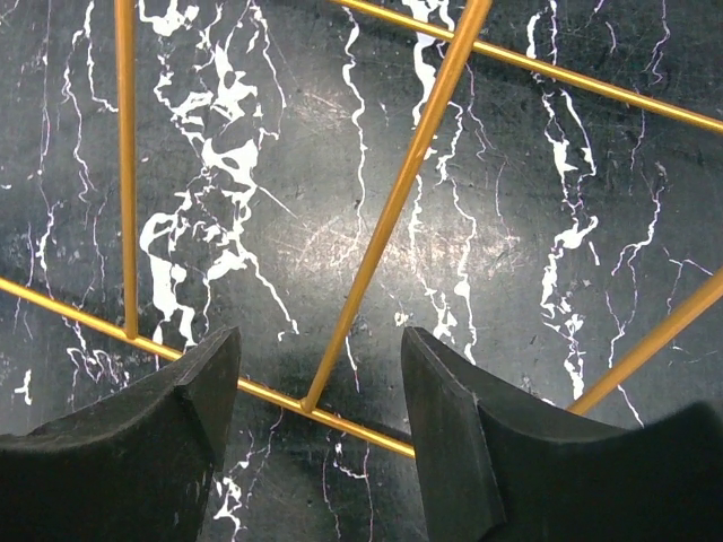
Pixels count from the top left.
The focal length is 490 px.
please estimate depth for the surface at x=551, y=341 The range from the camera to the surface at x=551, y=341 is 23.1 cm.
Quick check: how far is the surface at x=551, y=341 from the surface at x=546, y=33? Between the surface at x=551, y=341 and the surface at x=546, y=33, the distance is 15.0 cm.
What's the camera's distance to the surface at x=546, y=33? The range from the camera to the surface at x=546, y=33 is 24.6 cm.
